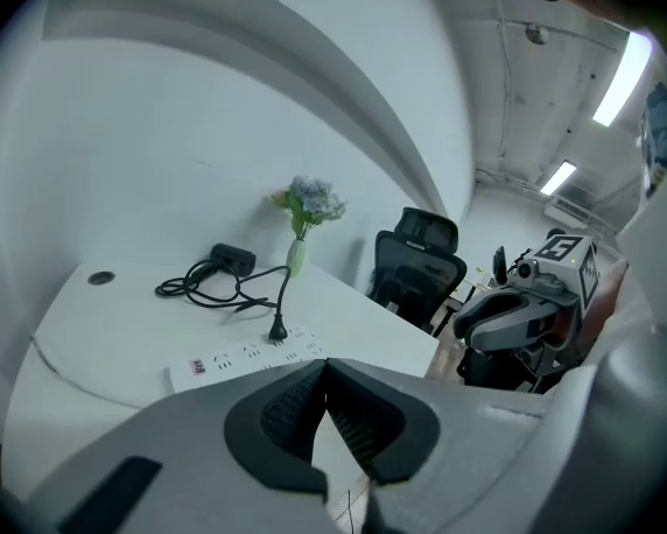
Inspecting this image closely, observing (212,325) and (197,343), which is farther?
(212,325)

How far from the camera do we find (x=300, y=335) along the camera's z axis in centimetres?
28.2

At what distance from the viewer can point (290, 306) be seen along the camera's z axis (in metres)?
0.422

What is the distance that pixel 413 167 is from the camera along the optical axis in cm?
112.4

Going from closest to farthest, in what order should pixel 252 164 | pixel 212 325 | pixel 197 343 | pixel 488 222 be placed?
1. pixel 197 343
2. pixel 212 325
3. pixel 252 164
4. pixel 488 222

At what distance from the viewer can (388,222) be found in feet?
4.132

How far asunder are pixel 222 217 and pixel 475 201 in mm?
5441

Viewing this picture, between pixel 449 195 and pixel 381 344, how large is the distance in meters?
2.246

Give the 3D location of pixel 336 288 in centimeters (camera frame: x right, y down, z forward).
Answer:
(1.0, 7.6, 61.7)

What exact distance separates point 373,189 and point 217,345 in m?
1.033

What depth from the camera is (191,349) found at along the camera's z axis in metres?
0.207

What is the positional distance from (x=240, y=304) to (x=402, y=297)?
0.914 meters

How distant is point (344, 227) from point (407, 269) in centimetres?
42.4

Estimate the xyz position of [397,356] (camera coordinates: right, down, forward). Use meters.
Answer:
(0.141, 0.196, 0.353)

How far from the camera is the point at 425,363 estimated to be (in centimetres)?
35.0

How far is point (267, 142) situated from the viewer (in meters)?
0.474

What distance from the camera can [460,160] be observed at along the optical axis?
1.834m

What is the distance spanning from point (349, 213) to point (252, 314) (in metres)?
0.720

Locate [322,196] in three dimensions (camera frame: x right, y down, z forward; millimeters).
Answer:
(-29, -188, 449)

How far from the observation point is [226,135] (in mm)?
380

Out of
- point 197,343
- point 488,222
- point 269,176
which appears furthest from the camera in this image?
point 488,222

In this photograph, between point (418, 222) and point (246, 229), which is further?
point (418, 222)

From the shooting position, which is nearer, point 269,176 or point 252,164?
point 252,164
